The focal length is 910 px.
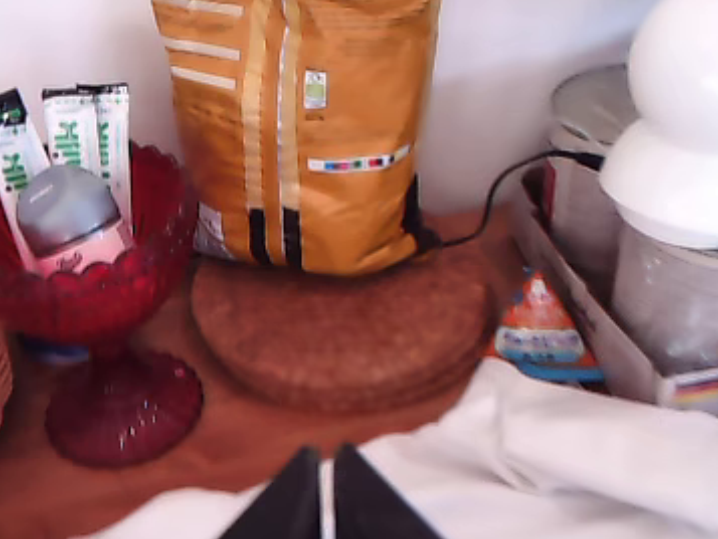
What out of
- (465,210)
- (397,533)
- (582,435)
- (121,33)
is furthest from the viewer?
(465,210)

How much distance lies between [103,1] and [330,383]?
0.258 m

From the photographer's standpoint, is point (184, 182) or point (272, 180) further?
point (272, 180)

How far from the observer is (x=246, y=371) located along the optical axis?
1.725ft

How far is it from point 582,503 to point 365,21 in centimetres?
26.5

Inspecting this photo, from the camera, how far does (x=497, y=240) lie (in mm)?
655

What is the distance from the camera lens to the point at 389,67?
1.545 ft

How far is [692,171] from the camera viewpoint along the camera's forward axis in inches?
16.99

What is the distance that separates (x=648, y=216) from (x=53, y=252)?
0.939ft

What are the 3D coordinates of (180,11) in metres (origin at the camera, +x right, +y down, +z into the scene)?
(-0.097, -0.140, 0.487)

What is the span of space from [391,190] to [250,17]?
4.97 inches

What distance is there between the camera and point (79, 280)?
0.415 meters

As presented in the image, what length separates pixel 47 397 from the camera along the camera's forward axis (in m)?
0.547

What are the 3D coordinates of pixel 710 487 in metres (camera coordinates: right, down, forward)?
(0.161, 0.100, 0.435)

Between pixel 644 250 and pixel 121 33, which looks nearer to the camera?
pixel 644 250

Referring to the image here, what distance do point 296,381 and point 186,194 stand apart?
129 millimetres

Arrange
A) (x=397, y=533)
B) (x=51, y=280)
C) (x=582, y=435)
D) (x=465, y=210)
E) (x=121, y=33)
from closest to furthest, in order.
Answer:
(x=397, y=533) < (x=51, y=280) < (x=582, y=435) < (x=121, y=33) < (x=465, y=210)

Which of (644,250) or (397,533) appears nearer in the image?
(397,533)

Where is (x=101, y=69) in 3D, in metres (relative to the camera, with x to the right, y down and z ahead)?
(-0.157, -0.123, 0.547)

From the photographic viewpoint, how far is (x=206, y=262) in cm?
60.0

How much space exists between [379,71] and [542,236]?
17.5 centimetres

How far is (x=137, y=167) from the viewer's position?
0.484 m

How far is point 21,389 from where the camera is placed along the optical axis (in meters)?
0.553
